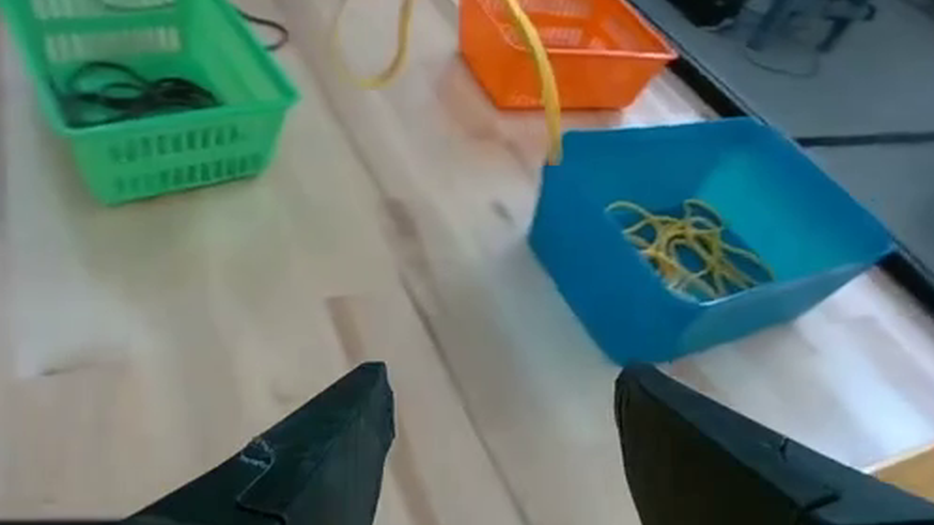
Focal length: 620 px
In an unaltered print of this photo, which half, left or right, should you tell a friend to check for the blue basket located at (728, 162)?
right
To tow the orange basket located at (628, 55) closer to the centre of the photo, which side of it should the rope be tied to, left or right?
left
